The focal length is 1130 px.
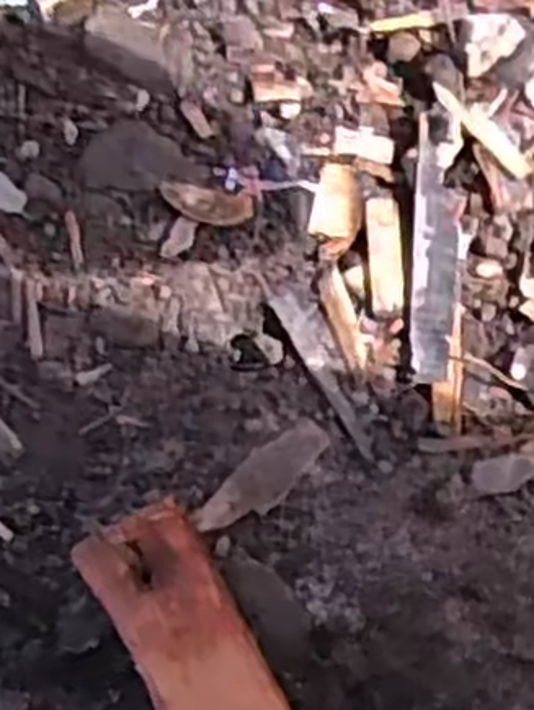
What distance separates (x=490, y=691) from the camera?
0.462 metres

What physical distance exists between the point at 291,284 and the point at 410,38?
0.138 meters

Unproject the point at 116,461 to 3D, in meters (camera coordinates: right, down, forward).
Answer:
(-0.064, 0.046, 0.483)

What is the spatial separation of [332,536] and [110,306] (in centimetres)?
14.1

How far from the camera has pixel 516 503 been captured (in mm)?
502

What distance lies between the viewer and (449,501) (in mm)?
492

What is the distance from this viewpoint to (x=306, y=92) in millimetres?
558

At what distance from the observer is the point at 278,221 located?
53.4 centimetres

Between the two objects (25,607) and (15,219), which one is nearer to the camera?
(25,607)

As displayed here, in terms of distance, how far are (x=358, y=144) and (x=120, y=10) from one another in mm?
127

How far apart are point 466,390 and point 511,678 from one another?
0.439 ft

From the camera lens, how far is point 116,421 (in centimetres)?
48.9

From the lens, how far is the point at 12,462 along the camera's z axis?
472 millimetres

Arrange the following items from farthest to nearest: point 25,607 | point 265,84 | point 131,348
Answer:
1. point 265,84
2. point 131,348
3. point 25,607

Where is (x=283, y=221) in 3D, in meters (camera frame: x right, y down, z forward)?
(0.008, -0.061, 0.534)

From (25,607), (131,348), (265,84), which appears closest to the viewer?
(25,607)

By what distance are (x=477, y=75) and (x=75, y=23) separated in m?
0.191

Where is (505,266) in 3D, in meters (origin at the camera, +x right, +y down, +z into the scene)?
(0.114, -0.041, 0.542)

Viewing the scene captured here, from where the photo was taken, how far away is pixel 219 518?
471 mm

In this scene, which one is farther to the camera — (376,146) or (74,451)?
(376,146)

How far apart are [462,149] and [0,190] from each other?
0.216 metres

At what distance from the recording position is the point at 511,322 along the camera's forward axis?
1.743 ft

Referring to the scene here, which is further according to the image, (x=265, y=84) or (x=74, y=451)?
(x=265, y=84)
